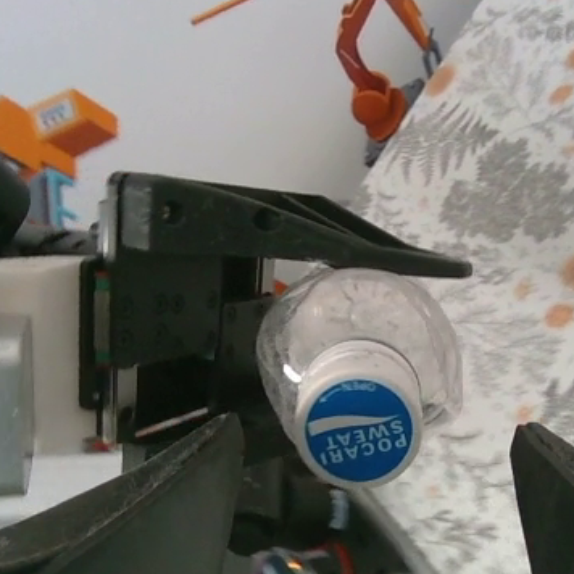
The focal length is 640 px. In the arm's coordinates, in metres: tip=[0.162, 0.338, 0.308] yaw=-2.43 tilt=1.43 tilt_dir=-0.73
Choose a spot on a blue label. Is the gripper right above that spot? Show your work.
Blue label: pixel (358, 429)
Going straight down, the gripper lands at: (374, 432)
Error right in the image ~ 0.002 m
Error up in the image ~ -0.003 m
Image right, in the arm's axes = (cos(yaw), sin(yaw)) = (cos(-2.43), sin(-2.43)) = (-0.757, -0.653)
Image up, in the arm's axes = (-sin(yaw), cos(yaw)) = (0.653, -0.757)
Move = error right * image right + error up * image up = 0.002 * (-0.757, -0.653) + (-0.003) * (0.653, -0.757) = (-0.003, 0.001) m
New position = tip + move = (0.162, 0.338) + (-0.003, 0.001) = (0.159, 0.339) m
Distance to move = sqrt((-0.003)**2 + 0.001**2) = 0.003 m
Lined up (within 0.02 m)? 0.003 < 0.02, so yes
